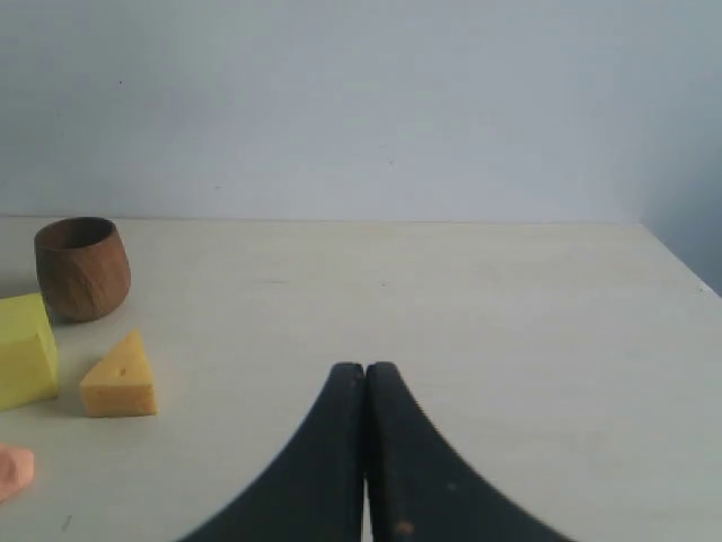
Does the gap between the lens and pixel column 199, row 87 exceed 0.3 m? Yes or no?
Yes
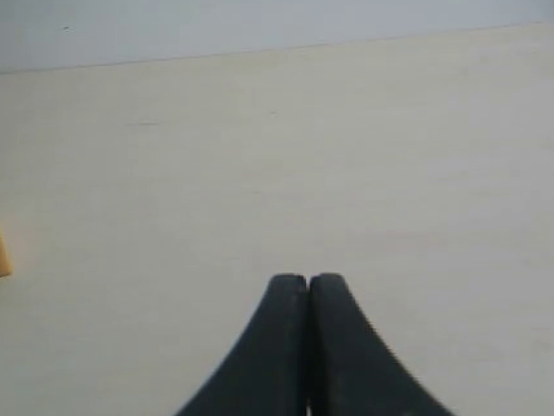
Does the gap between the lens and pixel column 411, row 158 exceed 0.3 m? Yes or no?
Yes
